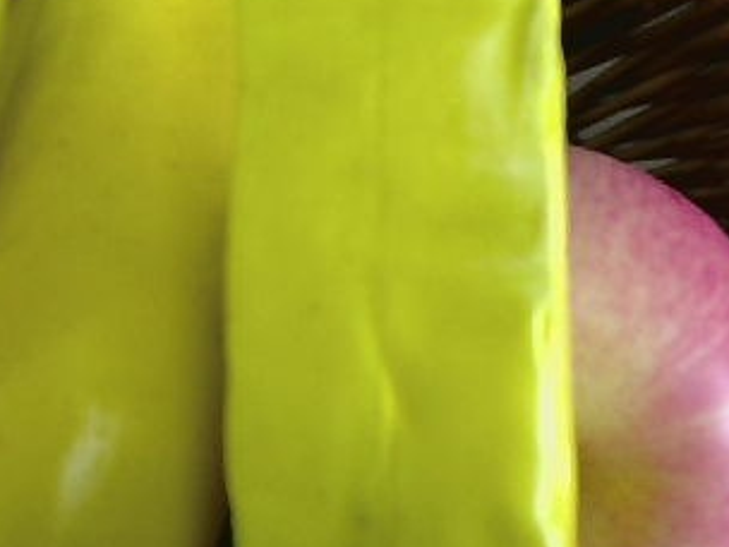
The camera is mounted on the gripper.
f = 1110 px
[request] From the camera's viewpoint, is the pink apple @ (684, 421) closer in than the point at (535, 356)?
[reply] No
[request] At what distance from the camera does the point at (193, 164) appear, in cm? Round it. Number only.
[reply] 14
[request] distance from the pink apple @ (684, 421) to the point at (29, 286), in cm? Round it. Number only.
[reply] 8
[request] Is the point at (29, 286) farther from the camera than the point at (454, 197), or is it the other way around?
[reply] point at (29, 286)
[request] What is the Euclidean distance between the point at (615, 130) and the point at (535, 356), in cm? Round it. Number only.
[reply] 10
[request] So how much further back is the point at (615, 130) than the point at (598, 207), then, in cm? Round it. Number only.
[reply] 6
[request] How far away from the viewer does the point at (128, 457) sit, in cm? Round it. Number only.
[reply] 13
